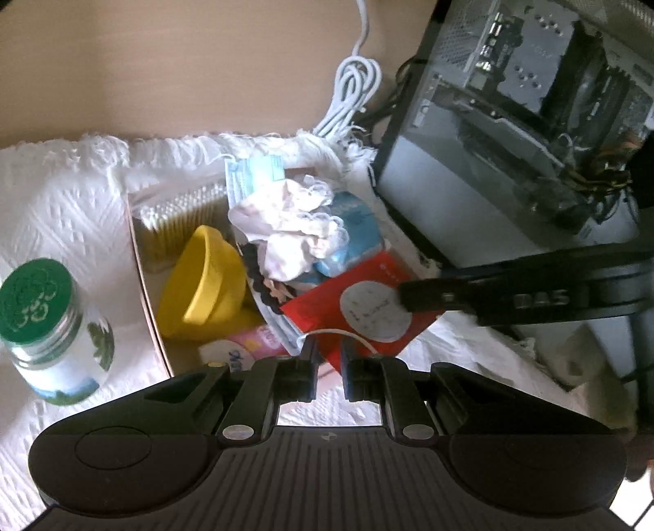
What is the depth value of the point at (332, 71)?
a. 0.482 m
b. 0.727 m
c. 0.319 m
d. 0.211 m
c
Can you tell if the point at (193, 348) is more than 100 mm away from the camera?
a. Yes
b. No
a
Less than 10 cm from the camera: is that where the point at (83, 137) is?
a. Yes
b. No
b
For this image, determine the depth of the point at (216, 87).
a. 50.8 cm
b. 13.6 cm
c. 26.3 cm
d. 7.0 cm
c
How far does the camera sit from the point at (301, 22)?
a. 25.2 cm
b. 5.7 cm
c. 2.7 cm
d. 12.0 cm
a
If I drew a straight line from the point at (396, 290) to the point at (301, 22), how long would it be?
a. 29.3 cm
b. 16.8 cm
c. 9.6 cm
a
